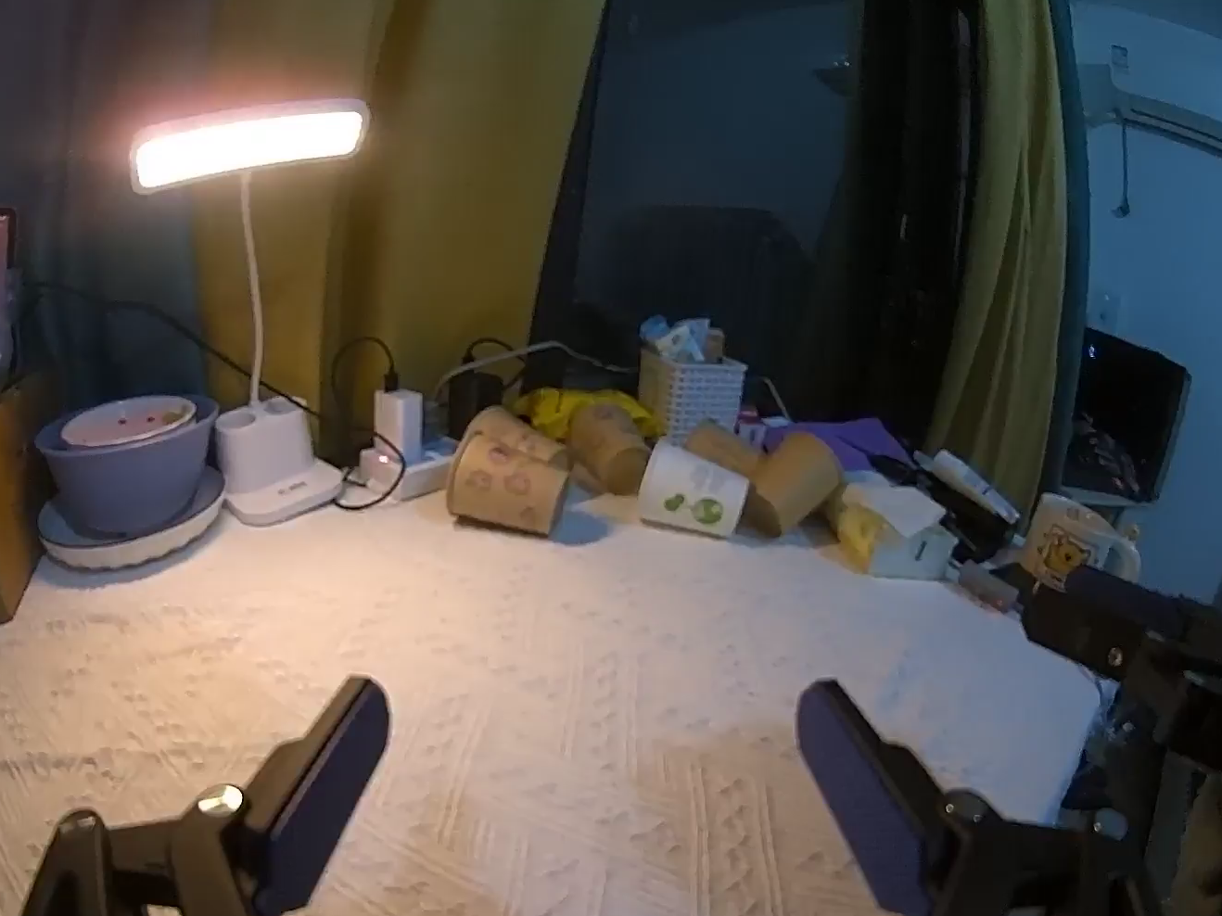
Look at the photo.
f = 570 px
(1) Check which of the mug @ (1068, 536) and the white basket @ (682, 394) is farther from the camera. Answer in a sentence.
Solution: The farther one is the white basket.
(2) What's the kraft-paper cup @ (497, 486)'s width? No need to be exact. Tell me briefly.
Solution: 6 cm wide.
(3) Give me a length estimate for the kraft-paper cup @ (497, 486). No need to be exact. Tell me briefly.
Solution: Around 9 cm long.
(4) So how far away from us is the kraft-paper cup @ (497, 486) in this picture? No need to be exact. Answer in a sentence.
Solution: It's about 42 cm away.
